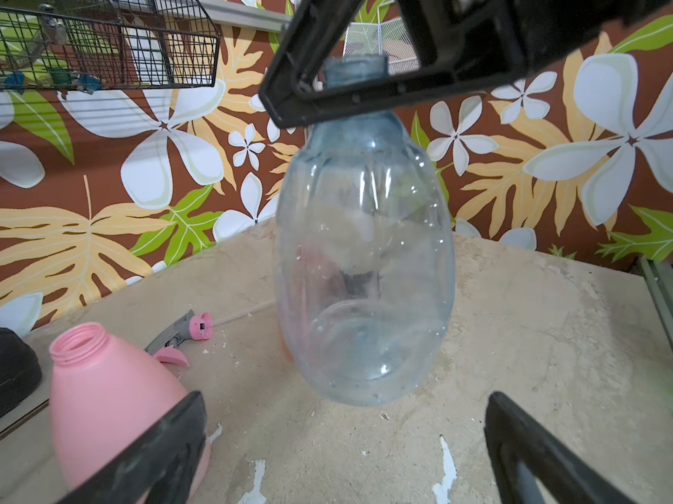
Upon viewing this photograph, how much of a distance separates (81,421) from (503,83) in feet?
0.855

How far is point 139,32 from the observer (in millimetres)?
434

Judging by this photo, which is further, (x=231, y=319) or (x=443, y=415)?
(x=231, y=319)

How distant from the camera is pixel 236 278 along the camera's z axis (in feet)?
1.602

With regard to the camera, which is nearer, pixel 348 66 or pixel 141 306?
pixel 348 66

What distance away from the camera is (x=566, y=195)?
20.21 inches

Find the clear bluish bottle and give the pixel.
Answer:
(363, 261)

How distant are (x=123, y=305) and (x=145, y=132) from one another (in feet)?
0.882

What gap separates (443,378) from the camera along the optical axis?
308mm

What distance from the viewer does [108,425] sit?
0.177 metres

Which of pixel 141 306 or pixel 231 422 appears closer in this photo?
pixel 231 422

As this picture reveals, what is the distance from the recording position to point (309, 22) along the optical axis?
3.79 inches

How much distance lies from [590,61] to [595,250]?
309 mm

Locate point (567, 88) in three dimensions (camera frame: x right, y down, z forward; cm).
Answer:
(38.3, -25.4, 45.2)

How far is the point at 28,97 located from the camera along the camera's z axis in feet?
1.221

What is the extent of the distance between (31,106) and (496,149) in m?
0.733

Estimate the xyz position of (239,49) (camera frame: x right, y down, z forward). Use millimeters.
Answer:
(-195, -386, 578)

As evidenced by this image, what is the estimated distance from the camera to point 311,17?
3.75 inches
